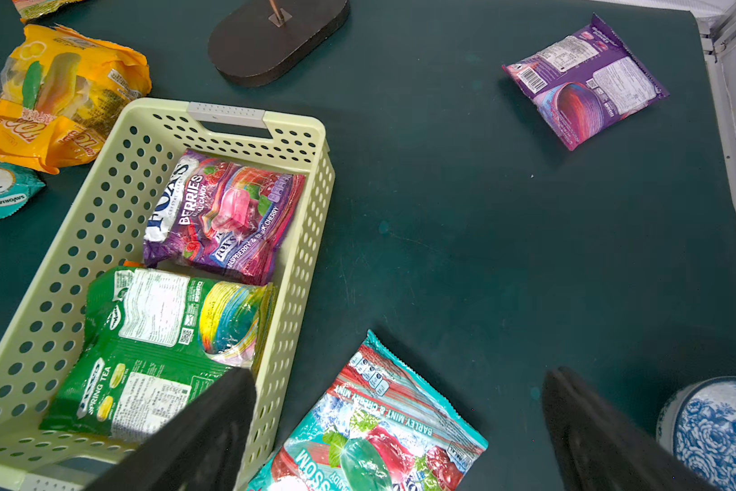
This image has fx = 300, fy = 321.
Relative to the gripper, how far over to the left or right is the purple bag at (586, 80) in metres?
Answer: right: 0.240 m
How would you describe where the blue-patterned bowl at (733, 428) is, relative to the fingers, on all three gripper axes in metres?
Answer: right: 0.258 m; down: 0.152 m; forward: 0.077 m
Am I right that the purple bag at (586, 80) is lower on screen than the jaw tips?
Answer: no
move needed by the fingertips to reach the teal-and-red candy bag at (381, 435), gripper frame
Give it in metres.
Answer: left: 0.011 m; down: 0.187 m; forward: 0.091 m
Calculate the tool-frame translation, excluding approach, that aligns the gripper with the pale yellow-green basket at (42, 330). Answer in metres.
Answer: left: 0.295 m; down: 0.106 m
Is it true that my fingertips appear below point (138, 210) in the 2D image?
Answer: yes
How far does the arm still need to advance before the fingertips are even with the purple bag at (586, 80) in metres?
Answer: around 0.352 m
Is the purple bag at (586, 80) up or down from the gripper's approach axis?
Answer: up
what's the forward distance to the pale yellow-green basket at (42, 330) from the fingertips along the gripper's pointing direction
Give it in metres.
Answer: around 0.121 m
